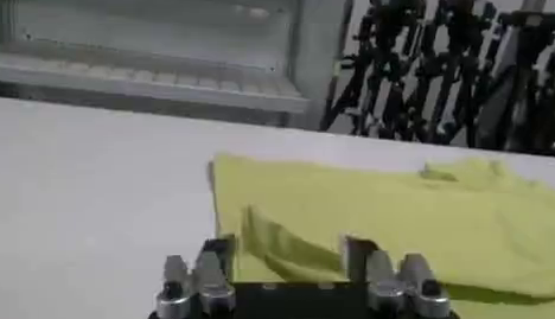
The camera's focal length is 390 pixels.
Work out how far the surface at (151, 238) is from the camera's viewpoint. Close to 290mm.
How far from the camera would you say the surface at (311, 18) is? Somewhere near 1135mm.
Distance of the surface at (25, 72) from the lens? Roughly 907mm.
